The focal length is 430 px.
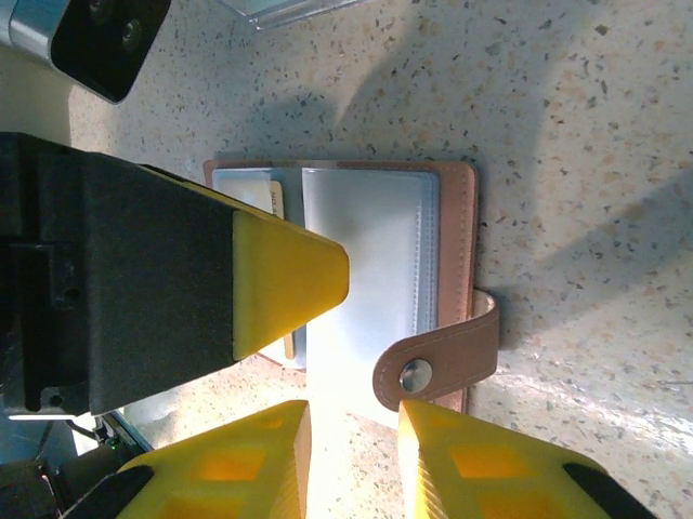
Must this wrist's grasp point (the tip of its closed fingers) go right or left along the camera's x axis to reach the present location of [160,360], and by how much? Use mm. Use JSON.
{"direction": "left", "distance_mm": 44}

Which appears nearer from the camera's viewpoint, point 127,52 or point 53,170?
point 53,170

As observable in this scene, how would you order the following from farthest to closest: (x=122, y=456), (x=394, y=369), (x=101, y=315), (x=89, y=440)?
(x=89, y=440)
(x=122, y=456)
(x=394, y=369)
(x=101, y=315)

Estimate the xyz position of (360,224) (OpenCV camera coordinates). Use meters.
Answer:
(0.004, -0.015, 0.156)

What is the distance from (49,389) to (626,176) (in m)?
0.151

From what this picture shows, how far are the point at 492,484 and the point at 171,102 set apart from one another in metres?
0.265

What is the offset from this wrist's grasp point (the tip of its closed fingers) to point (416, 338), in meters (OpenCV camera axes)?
(0.017, -0.014, 0.022)

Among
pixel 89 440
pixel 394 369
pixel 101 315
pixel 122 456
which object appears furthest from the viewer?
pixel 89 440

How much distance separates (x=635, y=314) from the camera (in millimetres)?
110

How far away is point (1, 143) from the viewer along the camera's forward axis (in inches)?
3.62

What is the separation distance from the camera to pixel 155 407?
396mm

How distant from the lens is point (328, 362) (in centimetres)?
18.5

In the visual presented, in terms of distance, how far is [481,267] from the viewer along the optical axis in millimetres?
137

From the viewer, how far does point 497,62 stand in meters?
0.120

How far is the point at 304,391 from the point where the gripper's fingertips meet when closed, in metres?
0.134

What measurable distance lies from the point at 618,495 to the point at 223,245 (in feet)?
0.270

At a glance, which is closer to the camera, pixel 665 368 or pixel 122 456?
pixel 665 368

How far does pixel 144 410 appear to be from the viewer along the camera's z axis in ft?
1.384

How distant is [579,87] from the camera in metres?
0.108

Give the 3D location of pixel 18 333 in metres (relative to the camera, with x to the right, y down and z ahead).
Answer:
(-0.075, 0.016, 0.096)

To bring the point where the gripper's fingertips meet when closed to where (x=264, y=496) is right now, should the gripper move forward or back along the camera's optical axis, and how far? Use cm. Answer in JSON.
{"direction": "back", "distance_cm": 3.7}

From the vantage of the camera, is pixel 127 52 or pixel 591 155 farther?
pixel 127 52

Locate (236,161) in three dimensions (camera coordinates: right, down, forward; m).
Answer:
(-0.057, -0.053, 0.218)

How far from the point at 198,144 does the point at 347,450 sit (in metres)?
0.184

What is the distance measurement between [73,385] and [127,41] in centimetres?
10.3

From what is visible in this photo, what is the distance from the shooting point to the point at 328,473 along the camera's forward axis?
0.220 m

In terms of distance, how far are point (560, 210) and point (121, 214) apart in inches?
4.36
